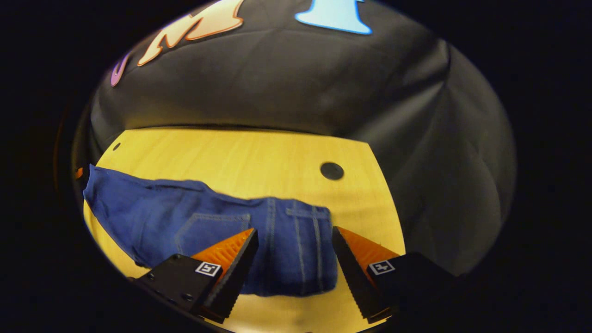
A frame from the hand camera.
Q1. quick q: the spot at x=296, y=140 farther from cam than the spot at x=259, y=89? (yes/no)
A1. yes

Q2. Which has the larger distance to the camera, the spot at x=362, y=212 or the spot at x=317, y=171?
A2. the spot at x=317, y=171

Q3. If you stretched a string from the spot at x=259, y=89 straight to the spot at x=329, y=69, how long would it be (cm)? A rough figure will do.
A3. ~16 centimetres

